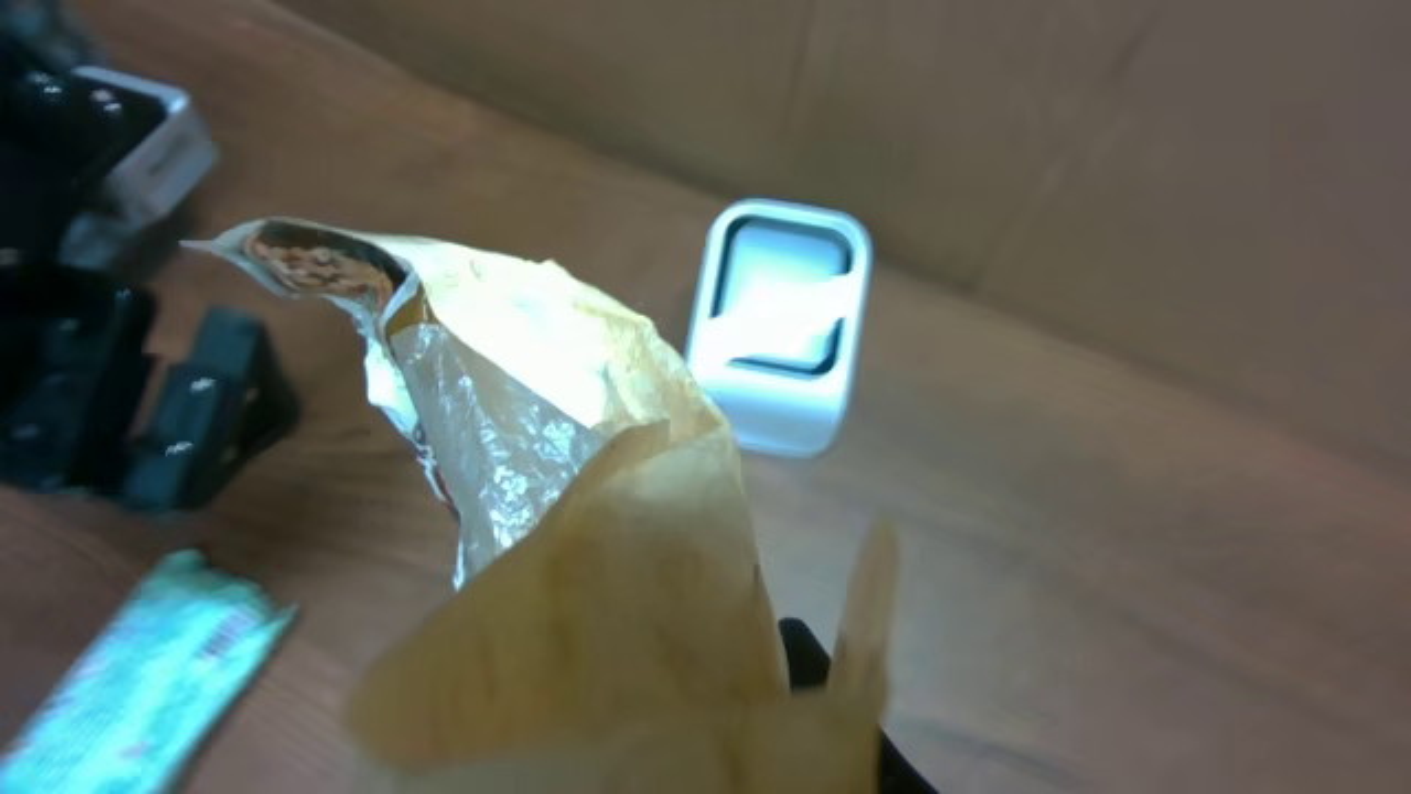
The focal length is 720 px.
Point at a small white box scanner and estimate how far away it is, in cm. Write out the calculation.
Pixel: (785, 267)
Edges: (756, 451), (797, 205)
Span in pixels = √((797 - 756)² + (451 - 205)²) = 249 px
Actual span ≈ 14.1 cm
Distance = focal length × actual span / span in pixels = 720 × 14.1 / 249 = 40.8 cm
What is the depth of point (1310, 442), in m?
0.44
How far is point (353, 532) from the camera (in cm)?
40.4
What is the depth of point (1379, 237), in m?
0.32
